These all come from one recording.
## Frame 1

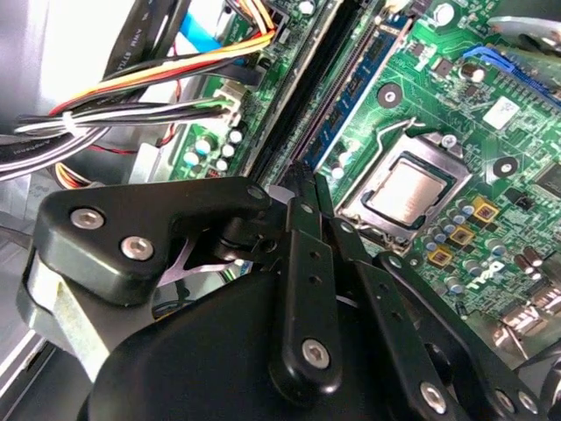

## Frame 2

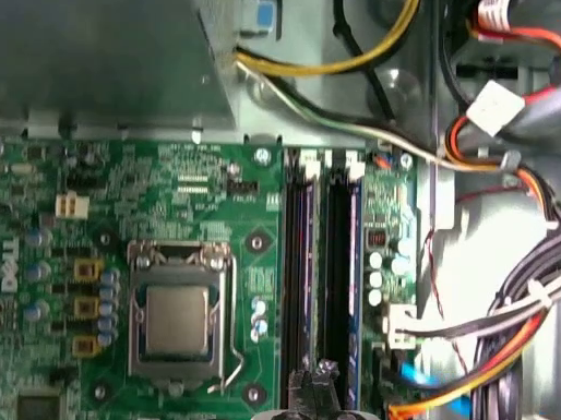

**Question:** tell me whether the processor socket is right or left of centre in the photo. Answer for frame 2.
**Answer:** Left

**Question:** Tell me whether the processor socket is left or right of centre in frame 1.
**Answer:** Right

